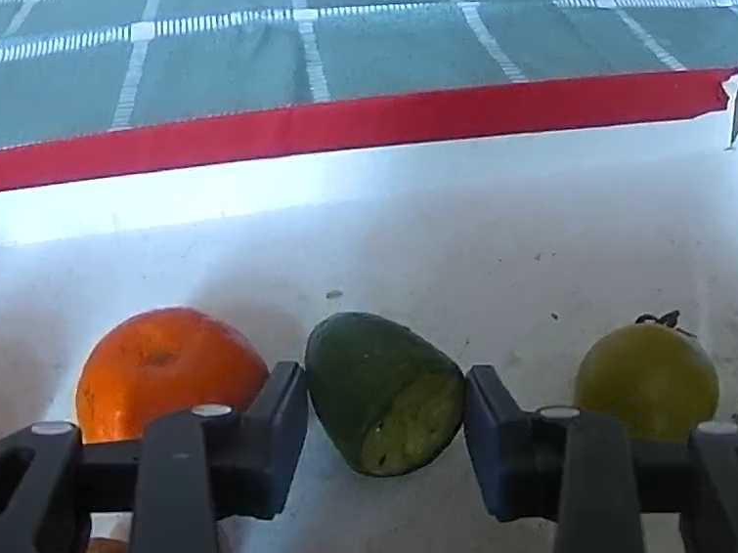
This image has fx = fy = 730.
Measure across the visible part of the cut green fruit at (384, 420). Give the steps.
Actual span ≈ 3.3 cm
Edges: (384, 319), (384, 475)
Span in pixels = 475 - 319 = 156 px
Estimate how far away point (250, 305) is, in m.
0.206
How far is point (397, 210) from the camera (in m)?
0.241
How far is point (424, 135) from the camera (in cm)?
24.3
